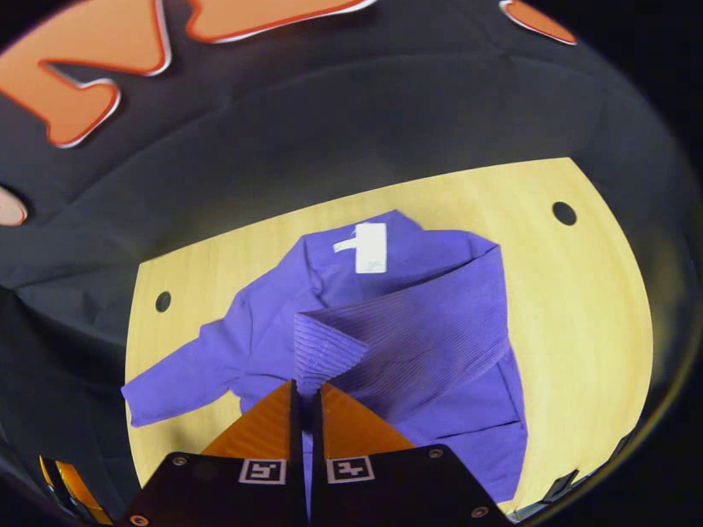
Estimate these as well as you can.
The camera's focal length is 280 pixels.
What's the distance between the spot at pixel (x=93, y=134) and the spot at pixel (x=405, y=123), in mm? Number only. 381
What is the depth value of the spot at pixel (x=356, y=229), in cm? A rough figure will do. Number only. 48
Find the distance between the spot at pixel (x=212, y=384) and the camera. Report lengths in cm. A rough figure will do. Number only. 40
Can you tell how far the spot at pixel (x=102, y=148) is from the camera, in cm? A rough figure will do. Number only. 19
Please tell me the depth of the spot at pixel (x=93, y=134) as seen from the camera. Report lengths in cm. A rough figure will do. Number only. 16
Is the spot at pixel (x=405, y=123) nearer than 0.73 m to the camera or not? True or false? True
